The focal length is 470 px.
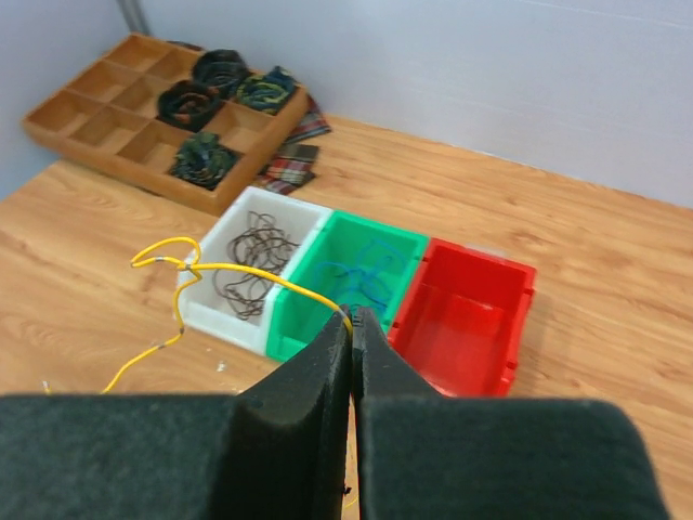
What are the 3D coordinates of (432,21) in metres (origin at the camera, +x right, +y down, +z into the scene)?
(0.117, -0.323, 0.619)

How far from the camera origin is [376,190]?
69.4 centimetres

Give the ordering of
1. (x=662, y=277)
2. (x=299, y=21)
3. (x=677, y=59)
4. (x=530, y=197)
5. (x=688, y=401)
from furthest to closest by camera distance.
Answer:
(x=299, y=21) → (x=530, y=197) → (x=662, y=277) → (x=677, y=59) → (x=688, y=401)

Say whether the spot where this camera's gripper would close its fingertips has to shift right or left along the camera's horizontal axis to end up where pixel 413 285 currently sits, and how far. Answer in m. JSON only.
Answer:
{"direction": "right", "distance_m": 0.067}

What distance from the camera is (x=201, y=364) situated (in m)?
0.53

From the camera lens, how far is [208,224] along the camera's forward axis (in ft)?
2.20

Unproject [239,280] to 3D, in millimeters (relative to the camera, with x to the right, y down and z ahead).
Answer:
(-129, 25, 580)

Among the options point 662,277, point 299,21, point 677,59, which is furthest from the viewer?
point 299,21

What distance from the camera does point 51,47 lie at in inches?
30.23

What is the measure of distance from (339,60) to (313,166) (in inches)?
6.88

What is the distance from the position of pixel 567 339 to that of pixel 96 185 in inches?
27.92

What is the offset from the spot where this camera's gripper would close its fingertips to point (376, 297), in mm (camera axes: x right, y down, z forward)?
(34, 26, 414)

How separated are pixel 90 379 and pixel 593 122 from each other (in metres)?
0.70

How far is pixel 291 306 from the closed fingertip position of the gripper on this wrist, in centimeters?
35.8

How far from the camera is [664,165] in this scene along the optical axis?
0.60 m

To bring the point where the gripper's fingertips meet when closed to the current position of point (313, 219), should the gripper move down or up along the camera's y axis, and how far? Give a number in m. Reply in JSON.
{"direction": "up", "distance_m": 0.068}

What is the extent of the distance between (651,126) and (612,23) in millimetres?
145

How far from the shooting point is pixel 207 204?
662 millimetres

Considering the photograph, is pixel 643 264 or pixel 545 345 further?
pixel 643 264

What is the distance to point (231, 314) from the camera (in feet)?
1.84

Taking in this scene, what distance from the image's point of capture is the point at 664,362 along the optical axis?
1.596ft

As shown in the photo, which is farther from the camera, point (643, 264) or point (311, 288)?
point (643, 264)

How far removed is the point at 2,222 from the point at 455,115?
0.69m

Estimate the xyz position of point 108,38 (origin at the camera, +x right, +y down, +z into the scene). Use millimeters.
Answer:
(-421, -394, 846)

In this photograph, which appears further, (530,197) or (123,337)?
(530,197)

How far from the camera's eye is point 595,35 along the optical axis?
53.4 centimetres

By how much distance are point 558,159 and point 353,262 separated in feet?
1.16
